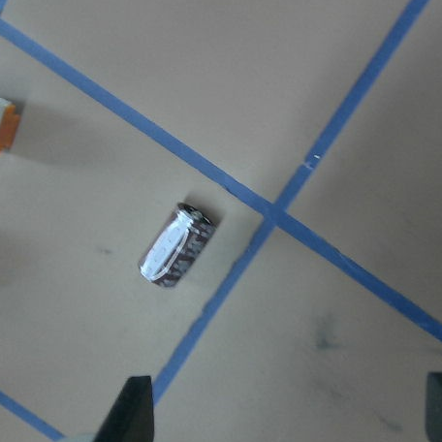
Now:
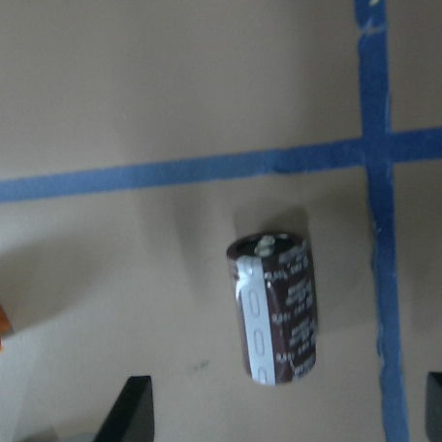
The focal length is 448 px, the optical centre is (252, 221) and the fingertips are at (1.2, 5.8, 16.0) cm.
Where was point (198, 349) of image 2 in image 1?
[111, 241]
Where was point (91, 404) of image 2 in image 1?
[16, 227]
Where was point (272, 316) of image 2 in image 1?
[177, 246]
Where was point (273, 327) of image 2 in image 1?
[174, 252]
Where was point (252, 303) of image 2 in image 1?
[171, 234]
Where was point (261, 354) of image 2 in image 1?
[155, 260]
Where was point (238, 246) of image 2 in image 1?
[184, 205]
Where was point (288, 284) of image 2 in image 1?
[195, 238]
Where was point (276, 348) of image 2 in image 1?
[166, 262]
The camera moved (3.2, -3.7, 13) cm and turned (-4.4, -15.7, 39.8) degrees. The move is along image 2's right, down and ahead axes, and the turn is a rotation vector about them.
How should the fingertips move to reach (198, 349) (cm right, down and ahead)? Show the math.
Match in image 1: (111, 241)
Lens distortion: small
With the camera's turn undone = (111, 241) rotated by (4.4, 15.7, -39.8) degrees = (261, 251)
Disparity in y = 251 − 349 = -98 px
Pixels from centre = 251 − 221 = 30 px
Depth = (focal length × move down − pixels from centre × move ahead) ÷ disparity = (448 × (-3.7) − 30 × 13) ÷ (-98) = (-1657.6 − 390) ÷ (-98) = -2047.6 ÷ (-98) = 20.9 cm
Right of the camera = (x − centre x) × depth ÷ focal length = (198 − 252) × 20.9 ÷ 448 = -2.5 cm
Down from the camera = (y − centre y) × depth ÷ focal length = (349 − 221) × 20.9 ÷ 448 = 6.0 cm
Offset = (right, down, depth) − fingertips = (-2.5, 6.0, 20.9) − (1.2, 5.8, 16.0) = (-3.7, 0.2, 4.9) cm
Between the fingers? no
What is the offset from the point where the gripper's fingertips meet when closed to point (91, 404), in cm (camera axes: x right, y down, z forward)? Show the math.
Match in image 1: (16, 227)
Lens distortion: small
With the camera's turn undone = (16, 227) rotated by (4.4, 15.7, -39.8) degrees = (189, 293)
Disparity in y = 293 − 404 = -111 px
Pixels from centre = 293 − 221 = 72 px
Depth = (focal length × move down − pixels from centre × move ahead) ÷ disparity = (448 × (-3.7) − 72 × 13) ÷ (-111) = (-1657.6 − 936) ÷ (-111) = -2593.6 ÷ (-111) = 23.4 cm
Right of the camera = (x − centre x) × depth ÷ focal length = (91 − 252) × 23.4 ÷ 448 = -8.4 cm
Down from the camera = (y − centre y) × depth ÷ focal length = (404 − 221) × 23.4 ÷ 448 = 9.6 cm
Offset = (right, down, depth) − fingertips = (-8.4, 9.6, 23.4) − (1.2, 5.8, 16.0) = (-9.6, 3.8, 7.4) cm
Between the fingers? no
